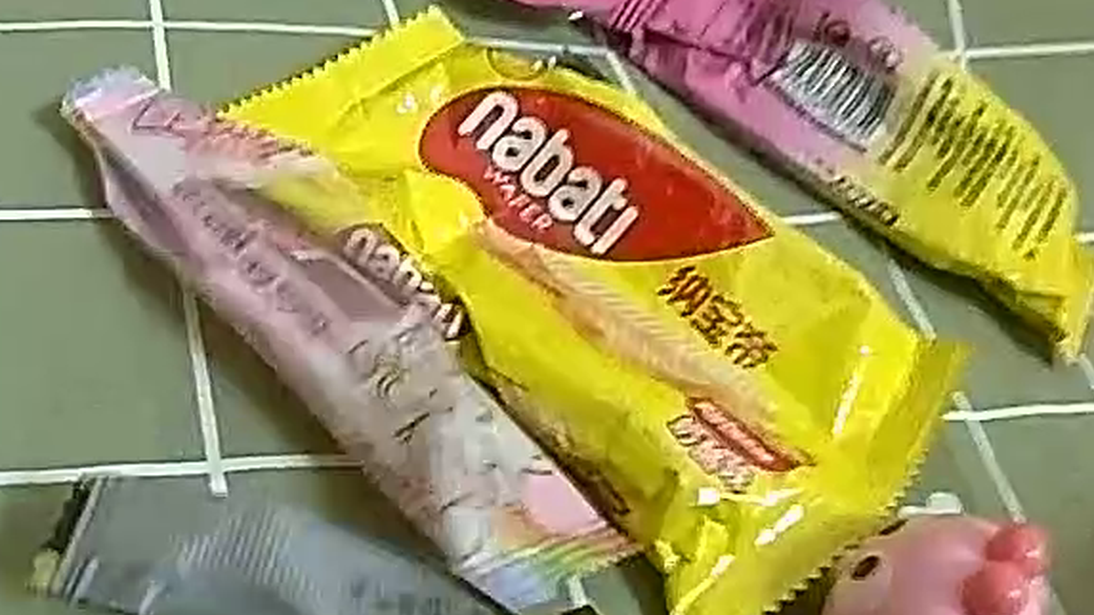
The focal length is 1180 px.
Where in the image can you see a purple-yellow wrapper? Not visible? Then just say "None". x=875, y=115
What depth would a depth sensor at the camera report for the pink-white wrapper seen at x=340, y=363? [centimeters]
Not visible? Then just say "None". 16.5
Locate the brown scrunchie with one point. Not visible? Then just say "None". None
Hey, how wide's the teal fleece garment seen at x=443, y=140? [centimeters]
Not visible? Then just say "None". None
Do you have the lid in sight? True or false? False
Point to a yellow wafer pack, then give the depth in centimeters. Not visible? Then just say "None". x=627, y=325, 18.8 cm
